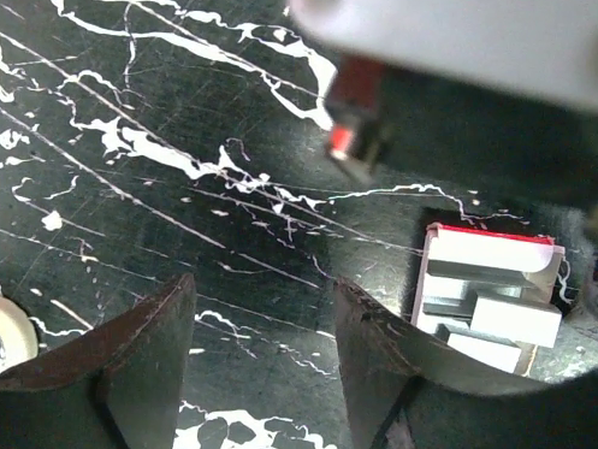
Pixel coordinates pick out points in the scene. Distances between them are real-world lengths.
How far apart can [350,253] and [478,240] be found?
41mm

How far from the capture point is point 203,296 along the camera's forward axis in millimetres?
162

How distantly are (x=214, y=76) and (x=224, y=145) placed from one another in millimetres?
22

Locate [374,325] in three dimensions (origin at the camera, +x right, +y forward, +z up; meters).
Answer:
(0.015, 0.098, -0.021)

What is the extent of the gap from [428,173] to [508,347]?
0.213ft

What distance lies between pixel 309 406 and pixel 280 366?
19 millimetres

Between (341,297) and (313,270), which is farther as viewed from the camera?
(313,270)

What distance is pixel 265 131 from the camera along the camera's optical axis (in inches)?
5.96

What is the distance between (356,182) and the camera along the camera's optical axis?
157 mm

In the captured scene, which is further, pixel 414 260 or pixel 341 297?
pixel 414 260

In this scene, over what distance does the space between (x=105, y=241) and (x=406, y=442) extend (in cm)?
12.2

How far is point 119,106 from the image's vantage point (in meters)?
0.147

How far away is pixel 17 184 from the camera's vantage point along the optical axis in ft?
0.492

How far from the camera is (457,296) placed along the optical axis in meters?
0.161

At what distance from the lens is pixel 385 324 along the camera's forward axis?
0.325ft

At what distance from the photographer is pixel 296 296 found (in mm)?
164

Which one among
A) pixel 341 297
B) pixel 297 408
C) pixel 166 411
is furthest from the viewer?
pixel 297 408

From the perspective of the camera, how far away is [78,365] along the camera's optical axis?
7.0 centimetres

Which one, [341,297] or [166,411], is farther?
[341,297]

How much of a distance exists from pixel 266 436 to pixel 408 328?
0.338 feet

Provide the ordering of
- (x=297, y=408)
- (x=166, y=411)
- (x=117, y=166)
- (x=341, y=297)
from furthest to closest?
1. (x=297, y=408)
2. (x=117, y=166)
3. (x=341, y=297)
4. (x=166, y=411)

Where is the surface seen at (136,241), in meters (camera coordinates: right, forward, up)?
(-0.055, 0.157, -0.006)

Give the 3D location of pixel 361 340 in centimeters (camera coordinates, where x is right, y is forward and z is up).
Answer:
(1.3, 9.8, -2.4)
